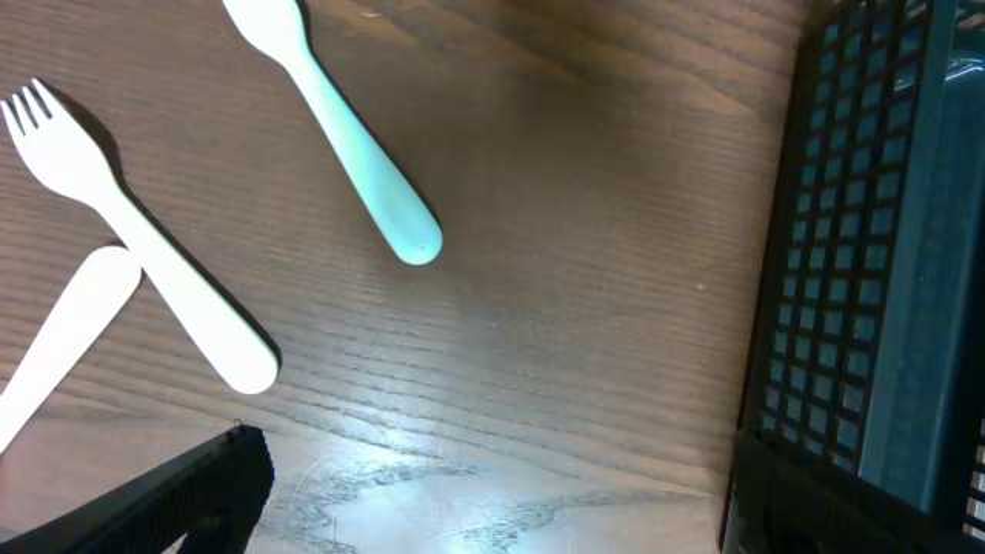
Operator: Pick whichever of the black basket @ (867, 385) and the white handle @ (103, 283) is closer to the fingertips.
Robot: The black basket
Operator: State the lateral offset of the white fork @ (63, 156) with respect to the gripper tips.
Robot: 17.7 centimetres to the left
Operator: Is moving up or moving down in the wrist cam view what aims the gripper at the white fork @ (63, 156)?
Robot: Up
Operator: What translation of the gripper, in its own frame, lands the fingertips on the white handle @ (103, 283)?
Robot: 16.6 centimetres to the left / 2.2 centimetres down / 11.6 centimetres forward
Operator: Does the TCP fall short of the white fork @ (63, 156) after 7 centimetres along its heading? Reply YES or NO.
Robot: YES
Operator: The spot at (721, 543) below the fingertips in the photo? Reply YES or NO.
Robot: YES
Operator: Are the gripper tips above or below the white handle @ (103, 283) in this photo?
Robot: Below
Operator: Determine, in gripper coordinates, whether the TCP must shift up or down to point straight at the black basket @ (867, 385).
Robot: Down
